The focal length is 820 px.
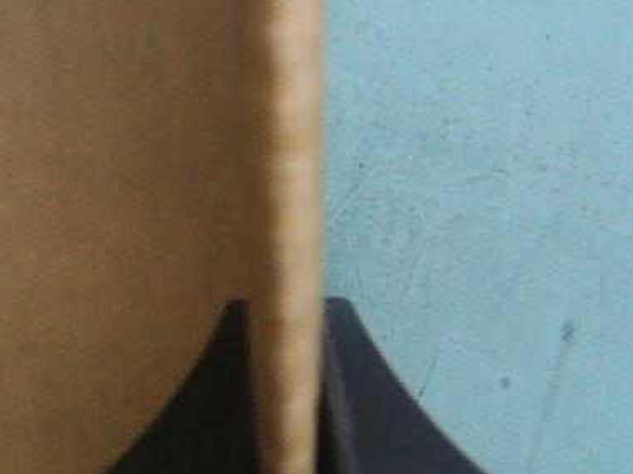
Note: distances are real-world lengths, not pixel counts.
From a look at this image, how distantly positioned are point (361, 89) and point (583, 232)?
4.93 inches

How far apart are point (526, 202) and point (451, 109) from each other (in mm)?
58

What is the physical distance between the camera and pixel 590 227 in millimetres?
399

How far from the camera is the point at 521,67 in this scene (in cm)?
41.4

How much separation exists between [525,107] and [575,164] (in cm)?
3.6

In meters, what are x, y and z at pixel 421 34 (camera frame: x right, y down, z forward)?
(0.054, -0.103, 0.415)

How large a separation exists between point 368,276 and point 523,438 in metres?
0.096

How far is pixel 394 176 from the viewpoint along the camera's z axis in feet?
1.313

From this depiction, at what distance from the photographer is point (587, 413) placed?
382 millimetres

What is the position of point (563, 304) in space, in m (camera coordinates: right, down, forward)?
(0.113, 0.030, 0.391)

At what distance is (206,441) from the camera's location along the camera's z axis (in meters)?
0.084

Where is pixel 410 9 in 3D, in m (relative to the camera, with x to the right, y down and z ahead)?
(0.048, -0.117, 0.418)

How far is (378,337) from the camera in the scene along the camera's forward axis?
1.260 ft

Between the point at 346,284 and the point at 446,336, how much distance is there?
0.050m

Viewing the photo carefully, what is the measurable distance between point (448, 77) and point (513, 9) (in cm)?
5.2

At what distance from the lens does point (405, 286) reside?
0.390 metres

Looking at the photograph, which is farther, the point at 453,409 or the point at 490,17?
the point at 490,17

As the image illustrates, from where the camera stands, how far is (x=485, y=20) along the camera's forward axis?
16.45 inches

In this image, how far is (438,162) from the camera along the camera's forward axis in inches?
15.83
